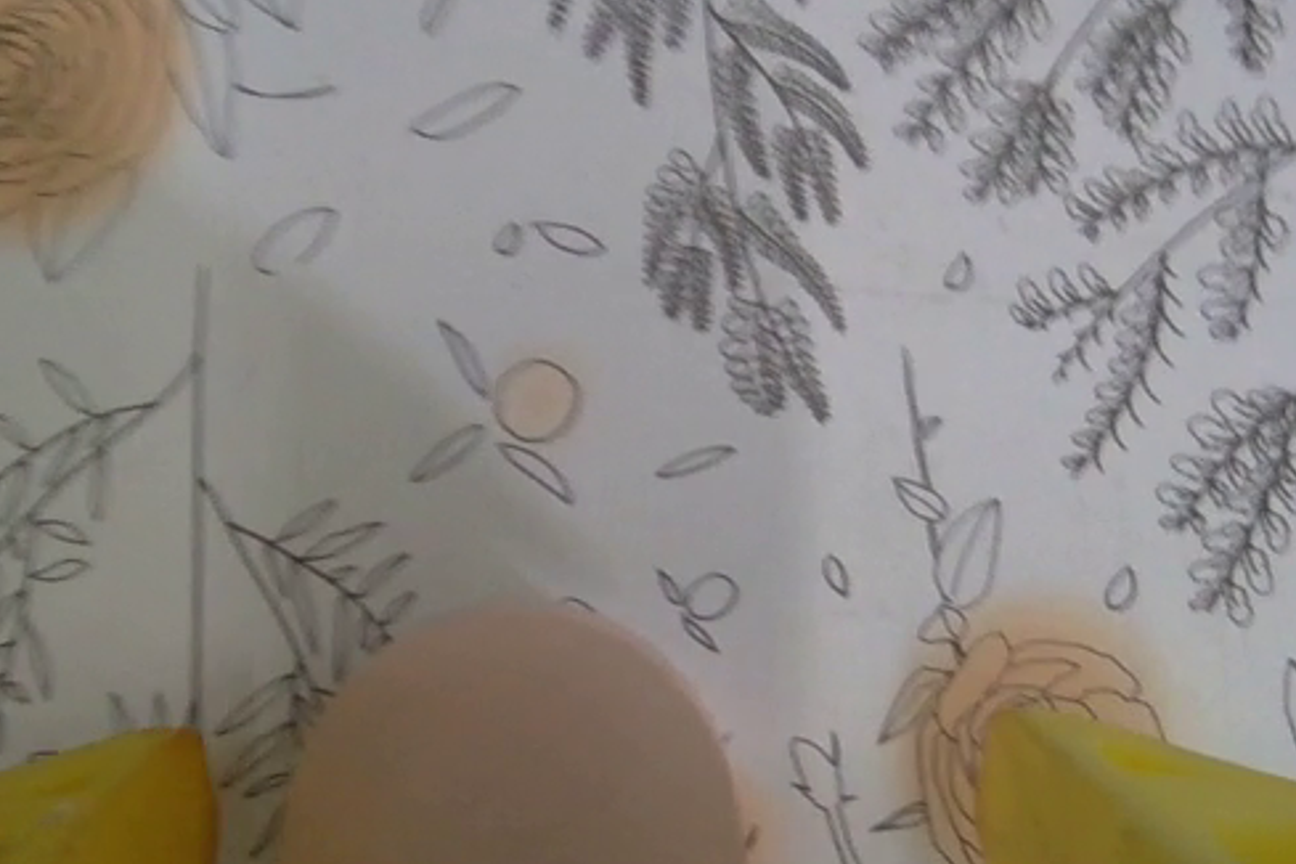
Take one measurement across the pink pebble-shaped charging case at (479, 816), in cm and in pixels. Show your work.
Actual size ≈ 3.7 cm
Edge pixels: (282, 816), (740, 816)
Size in the image = 740 - 282 = 458 px
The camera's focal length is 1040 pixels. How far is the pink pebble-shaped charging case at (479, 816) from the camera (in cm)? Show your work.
Depth = focal length × actual size / size in the image = 1040 × 3.7 / 458 = 8.4 cm
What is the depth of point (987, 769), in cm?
10.1
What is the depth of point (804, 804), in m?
0.108
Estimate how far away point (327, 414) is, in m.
0.116
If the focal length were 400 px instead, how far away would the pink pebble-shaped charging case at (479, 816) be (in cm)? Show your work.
Depth = focal length × actual size / size in the image = 400 × 3.7 / 458 = 3.2 cm
